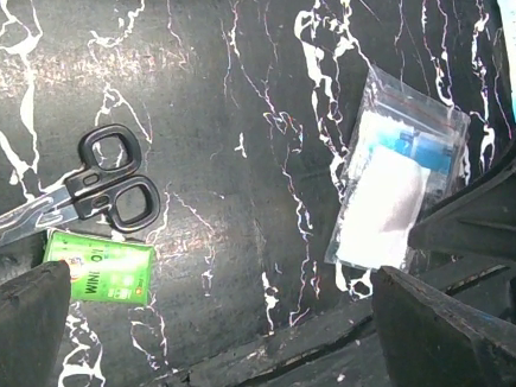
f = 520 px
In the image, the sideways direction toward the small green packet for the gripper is left.
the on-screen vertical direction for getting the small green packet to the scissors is up
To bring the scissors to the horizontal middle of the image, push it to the right.
